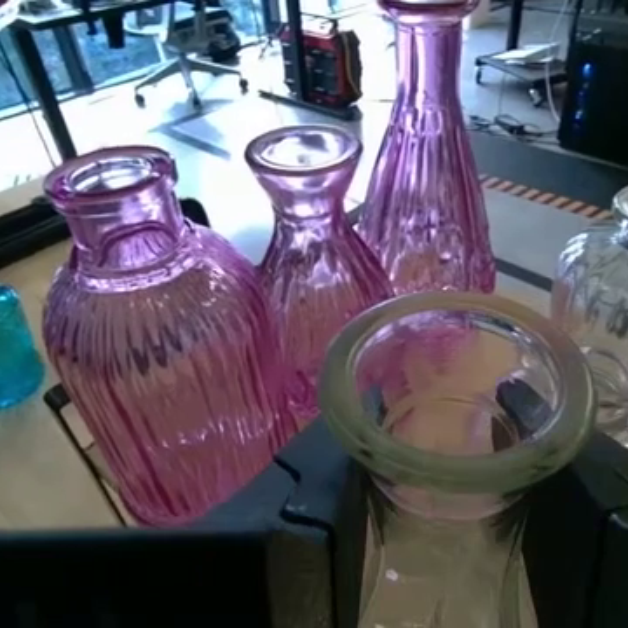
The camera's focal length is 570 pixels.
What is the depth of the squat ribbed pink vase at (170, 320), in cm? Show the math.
Real span ≈ 5.9 cm
Endpoints: (58, 374), (261, 277)
Span in pixels = sqrt((261 - 58)^2 + (374 - 277)^2) = 225 px
Distance = focal length * real span / span in pixels = 570 * 5.9 / 225 = 14.9 cm
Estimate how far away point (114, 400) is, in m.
0.146
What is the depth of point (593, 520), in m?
0.062
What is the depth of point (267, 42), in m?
3.713
